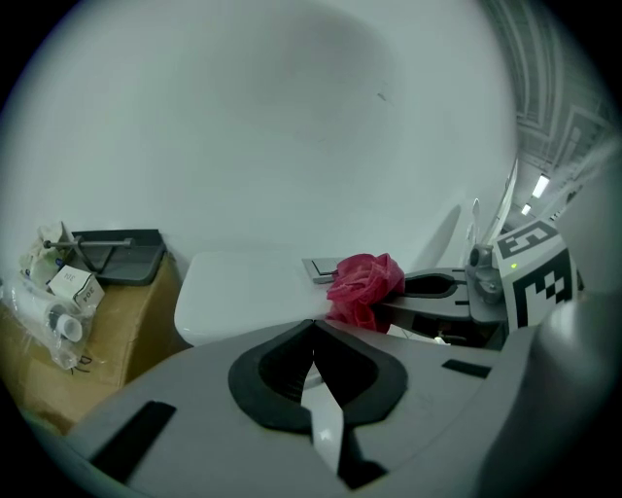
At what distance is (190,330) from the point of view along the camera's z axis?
9.8 centimetres

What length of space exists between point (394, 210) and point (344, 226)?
17.7 centimetres

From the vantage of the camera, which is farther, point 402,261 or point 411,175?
point 402,261

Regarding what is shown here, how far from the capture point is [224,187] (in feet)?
0.740

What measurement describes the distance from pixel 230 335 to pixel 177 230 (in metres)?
0.251

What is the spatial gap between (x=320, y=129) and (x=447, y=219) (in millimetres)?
750

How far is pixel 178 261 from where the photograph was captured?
0.259 m

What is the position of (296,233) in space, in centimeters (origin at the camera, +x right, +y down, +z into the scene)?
(-3.5, -3.2, 33.1)

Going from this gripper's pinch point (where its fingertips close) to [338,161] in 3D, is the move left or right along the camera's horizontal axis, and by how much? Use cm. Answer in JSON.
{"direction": "right", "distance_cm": 4.6}

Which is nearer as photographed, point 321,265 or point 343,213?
point 321,265

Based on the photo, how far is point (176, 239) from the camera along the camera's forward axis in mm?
236

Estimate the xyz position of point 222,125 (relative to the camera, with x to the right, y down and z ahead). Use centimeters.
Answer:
(-14.2, -19.3, 17.0)

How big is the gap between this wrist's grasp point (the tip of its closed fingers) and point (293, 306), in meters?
0.048

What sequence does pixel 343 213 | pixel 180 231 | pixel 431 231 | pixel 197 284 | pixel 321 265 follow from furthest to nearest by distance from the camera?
pixel 431 231 → pixel 343 213 → pixel 180 231 → pixel 321 265 → pixel 197 284

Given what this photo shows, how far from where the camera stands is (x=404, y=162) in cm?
32.1

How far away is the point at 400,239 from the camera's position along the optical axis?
49.5 cm

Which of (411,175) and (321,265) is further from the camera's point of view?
(411,175)

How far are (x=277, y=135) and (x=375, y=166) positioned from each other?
0.226m

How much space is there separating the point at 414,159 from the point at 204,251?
57.6 cm

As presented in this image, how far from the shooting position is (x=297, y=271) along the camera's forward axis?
19.4 cm

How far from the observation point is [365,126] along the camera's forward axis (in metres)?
0.242

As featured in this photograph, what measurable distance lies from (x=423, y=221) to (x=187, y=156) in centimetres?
72.1

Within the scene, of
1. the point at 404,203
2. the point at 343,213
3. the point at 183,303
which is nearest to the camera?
the point at 183,303

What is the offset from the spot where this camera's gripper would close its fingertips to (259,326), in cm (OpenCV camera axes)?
(-5.7, 1.9, 1.1)

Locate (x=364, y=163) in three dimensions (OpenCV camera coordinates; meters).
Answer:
(0.117, -0.186, 0.290)

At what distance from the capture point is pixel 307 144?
0.234 metres
